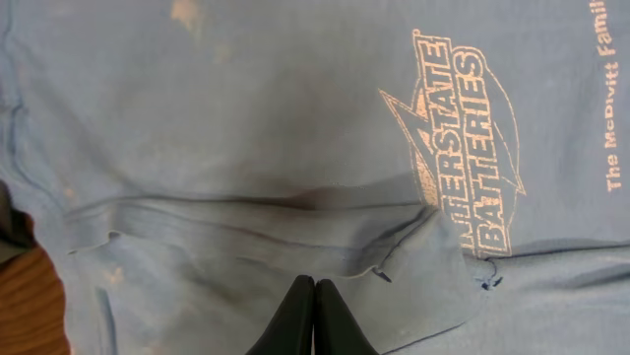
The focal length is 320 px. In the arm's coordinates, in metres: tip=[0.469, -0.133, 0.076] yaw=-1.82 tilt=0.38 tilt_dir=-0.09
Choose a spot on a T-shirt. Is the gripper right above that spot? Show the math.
T-shirt: at (246, 139)
Where the gripper would land: (324, 229)
Error right in the image ≈ -0.042 m
Error up in the image ≈ 0.048 m
Image right, in the arm's axes = (cos(yaw), sin(yaw)) = (cos(-1.82), sin(-1.82)) = (-0.247, -0.969)
Image up, in the arm's axes = (-sin(yaw), cos(yaw)) = (0.969, -0.247)
Move = error right × image right + error up × image up = -0.042 × (-0.247, -0.969) + 0.048 × (0.969, -0.247) = (0.057, 0.029) m
Target = tip + move = (0.469, -0.133) + (0.057, 0.029) = (0.526, -0.104) m
Distance to move = √(0.057² + 0.029²) = 0.064 m
Lined up (within 0.02 m)? 0.064 ≥ 0.02, so no
